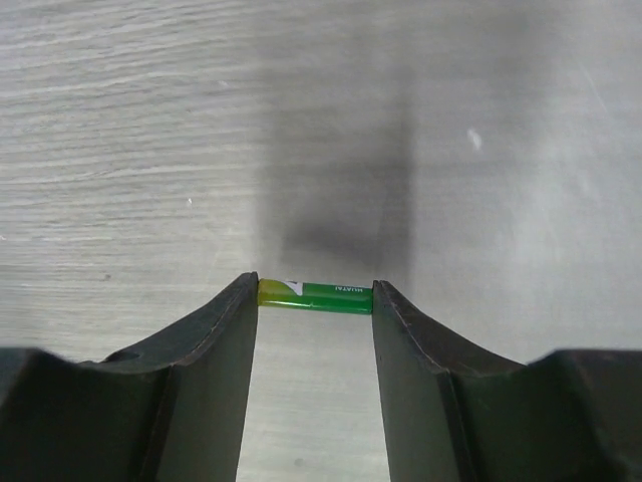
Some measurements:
Which one is closer up, pixel <327, 25> or pixel <134, 185>?
(a) pixel <134, 185>
(b) pixel <327, 25>
-> b
In terms of depth, which comes first from the camera: pixel <490, 187> or pixel <363, 284>?
(a) pixel <490, 187>
(b) pixel <363, 284>
-> a
Say the depth of pixel <543, 335>.
(a) 31.1 centimetres
(b) 15.3 centimetres
-> b
How far do you reckon pixel <134, 185> is from pixel <363, 284>?
(a) 99.9 centimetres
(b) 10.5 centimetres
(c) 47.1 centimetres
(d) 22.2 centimetres
-> b
does pixel <290, 348> sit further than 9 centimetres away from the lens
(a) No
(b) Yes
-> b
Quick one: depth of pixel <58, 101>?
(a) 25.3 centimetres
(b) 15.9 centimetres
-> b
